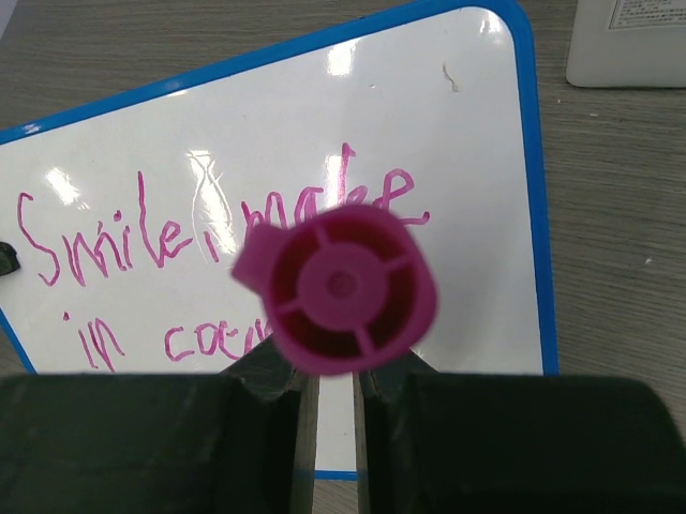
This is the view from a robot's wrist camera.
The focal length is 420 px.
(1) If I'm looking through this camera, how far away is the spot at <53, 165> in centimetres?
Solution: 19.5
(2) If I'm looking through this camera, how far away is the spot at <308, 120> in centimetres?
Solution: 15.6
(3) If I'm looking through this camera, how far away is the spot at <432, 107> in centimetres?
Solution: 14.4
